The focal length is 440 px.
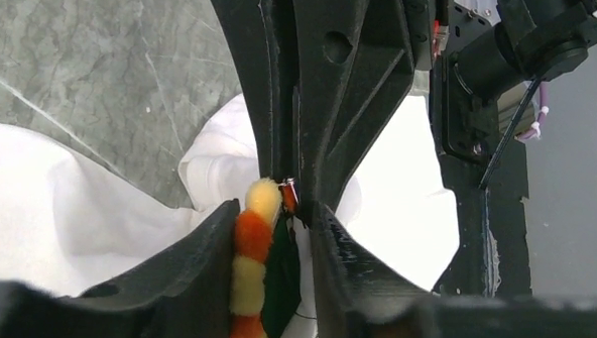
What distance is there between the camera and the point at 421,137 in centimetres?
41.2

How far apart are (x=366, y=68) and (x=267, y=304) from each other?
86mm

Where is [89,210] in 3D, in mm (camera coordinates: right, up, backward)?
(-127, -25, -262)

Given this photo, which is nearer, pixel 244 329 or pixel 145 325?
pixel 145 325

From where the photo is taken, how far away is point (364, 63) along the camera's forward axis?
15.3 centimetres

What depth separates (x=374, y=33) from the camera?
0.15 meters

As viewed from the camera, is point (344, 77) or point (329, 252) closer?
point (329, 252)

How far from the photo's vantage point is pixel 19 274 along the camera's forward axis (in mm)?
243

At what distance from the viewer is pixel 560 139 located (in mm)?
513

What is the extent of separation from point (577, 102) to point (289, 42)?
561 millimetres

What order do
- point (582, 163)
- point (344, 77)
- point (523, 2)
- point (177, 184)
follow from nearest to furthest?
point (344, 77) < point (177, 184) < point (523, 2) < point (582, 163)

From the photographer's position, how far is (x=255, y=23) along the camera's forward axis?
0.12 m

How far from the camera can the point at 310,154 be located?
0.463 ft

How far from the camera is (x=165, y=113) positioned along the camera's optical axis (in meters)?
0.32

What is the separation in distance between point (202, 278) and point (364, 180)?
277mm

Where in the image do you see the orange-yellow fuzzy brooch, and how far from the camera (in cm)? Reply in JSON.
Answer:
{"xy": [254, 264], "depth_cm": 13.1}

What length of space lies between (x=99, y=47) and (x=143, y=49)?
0.03 m

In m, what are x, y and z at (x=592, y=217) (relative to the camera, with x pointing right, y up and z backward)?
(0.331, -0.054, -0.489)
